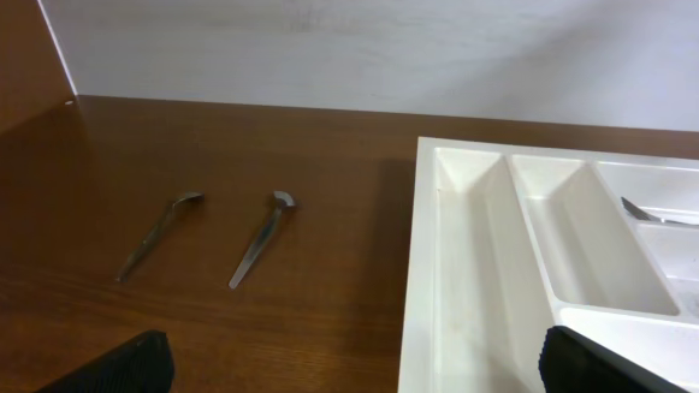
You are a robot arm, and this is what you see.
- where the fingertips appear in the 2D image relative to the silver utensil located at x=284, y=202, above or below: below
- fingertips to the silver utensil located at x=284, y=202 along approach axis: 0.302 m
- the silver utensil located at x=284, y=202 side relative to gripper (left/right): left
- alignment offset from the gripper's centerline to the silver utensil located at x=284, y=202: left: 0.080 m / down: 0.100 m
